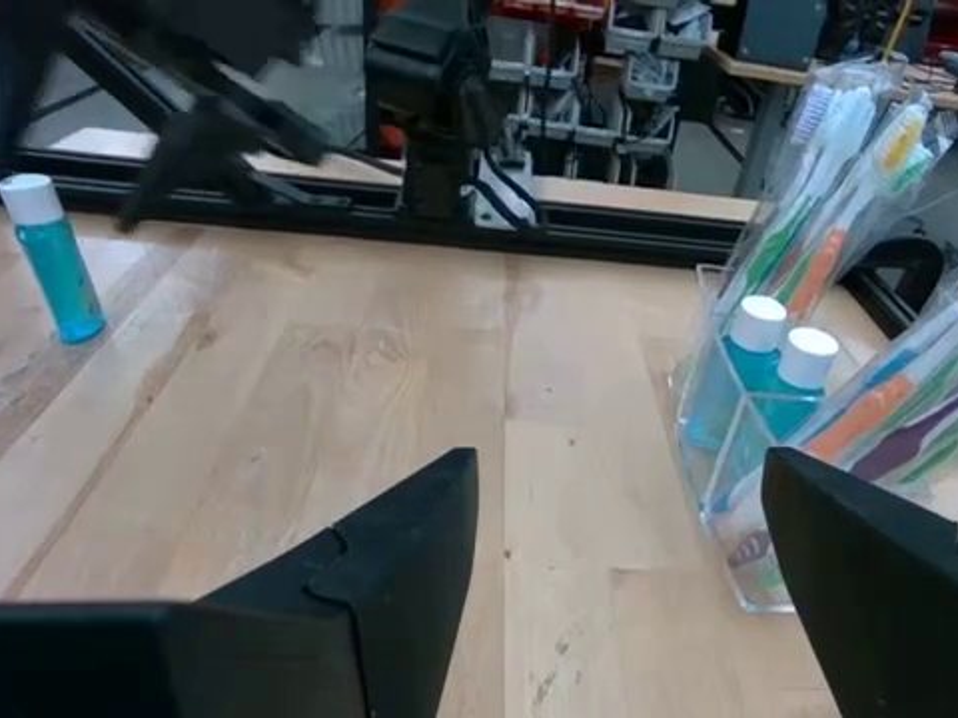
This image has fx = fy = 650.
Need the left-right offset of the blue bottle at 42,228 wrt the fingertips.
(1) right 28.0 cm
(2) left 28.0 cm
2
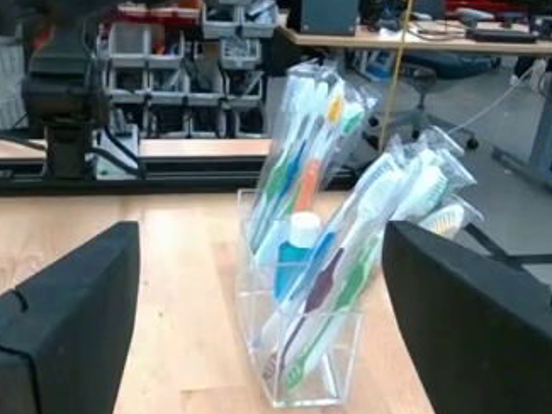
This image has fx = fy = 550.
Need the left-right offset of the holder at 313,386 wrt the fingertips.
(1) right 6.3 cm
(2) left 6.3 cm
1
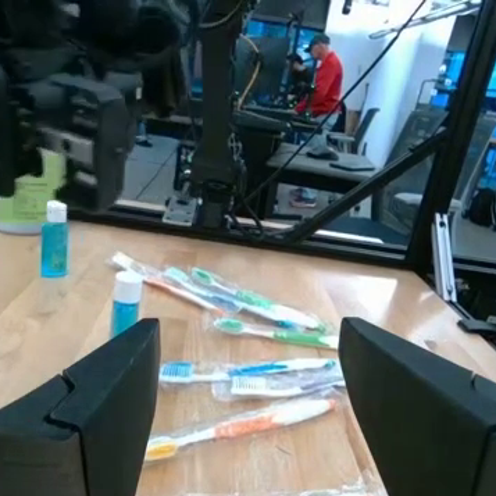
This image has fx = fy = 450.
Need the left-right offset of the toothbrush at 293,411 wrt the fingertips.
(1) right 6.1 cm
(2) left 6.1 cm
1
